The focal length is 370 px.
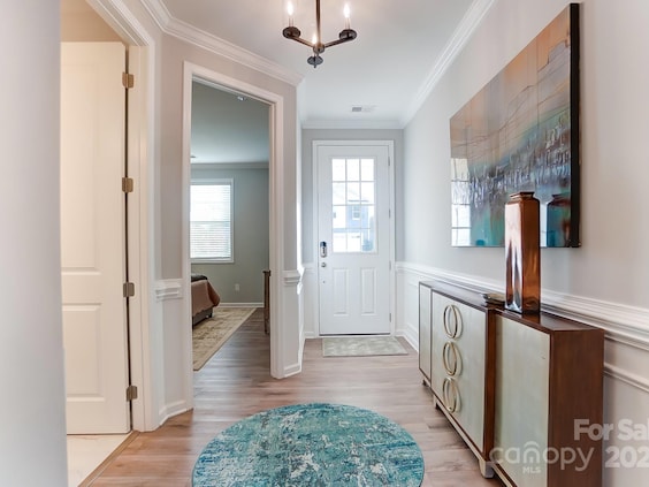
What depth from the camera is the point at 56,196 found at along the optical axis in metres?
1.35

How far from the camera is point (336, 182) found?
457cm

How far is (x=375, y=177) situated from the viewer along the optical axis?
15.1 ft

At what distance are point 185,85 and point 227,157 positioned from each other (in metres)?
3.93

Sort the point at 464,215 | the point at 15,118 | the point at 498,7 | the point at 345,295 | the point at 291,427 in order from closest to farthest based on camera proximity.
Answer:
the point at 15,118 → the point at 291,427 → the point at 498,7 → the point at 464,215 → the point at 345,295

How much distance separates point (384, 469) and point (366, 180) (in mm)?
3780

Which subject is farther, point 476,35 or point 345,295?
point 345,295

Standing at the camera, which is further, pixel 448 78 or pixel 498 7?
pixel 448 78

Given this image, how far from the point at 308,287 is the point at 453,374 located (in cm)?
260

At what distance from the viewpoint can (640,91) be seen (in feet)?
3.87

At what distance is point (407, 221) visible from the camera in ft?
14.5

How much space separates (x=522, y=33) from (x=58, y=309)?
8.05 ft

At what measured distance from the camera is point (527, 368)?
55.9 inches

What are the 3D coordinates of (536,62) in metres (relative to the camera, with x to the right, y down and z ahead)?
(0.98, -0.84, 1.70)

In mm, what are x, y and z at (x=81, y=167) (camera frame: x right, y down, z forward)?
(-1503, -469, 2262)

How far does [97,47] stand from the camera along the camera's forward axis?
2.28m

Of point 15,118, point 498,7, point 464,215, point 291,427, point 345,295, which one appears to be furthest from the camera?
point 345,295

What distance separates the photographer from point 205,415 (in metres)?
2.53

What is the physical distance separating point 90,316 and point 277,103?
7.21 feet

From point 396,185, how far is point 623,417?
3610 millimetres

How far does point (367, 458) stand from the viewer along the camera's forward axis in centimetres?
120

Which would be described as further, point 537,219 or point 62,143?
point 62,143

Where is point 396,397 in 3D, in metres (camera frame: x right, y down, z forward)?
(0.54, 1.16, 2.76)
